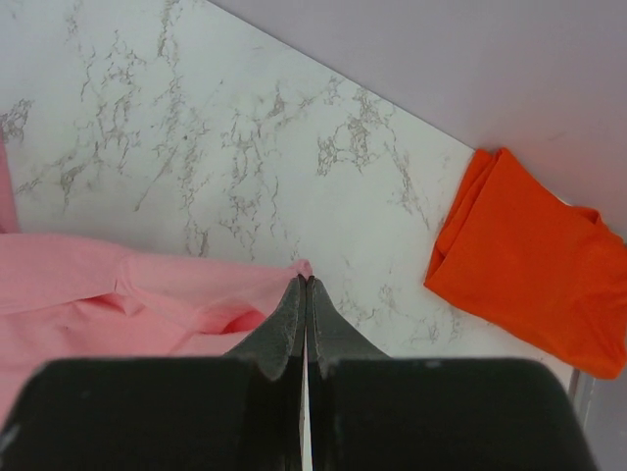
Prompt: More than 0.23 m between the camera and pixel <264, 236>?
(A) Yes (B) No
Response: A

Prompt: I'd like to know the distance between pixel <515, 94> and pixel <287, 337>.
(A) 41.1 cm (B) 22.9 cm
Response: A

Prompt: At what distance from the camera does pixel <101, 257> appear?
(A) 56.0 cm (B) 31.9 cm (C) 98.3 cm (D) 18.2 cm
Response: B

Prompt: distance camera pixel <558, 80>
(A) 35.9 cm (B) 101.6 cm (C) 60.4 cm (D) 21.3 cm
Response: A

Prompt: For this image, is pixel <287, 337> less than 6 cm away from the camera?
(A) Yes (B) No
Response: B

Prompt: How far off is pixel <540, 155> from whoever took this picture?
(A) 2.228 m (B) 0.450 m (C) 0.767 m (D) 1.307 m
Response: B

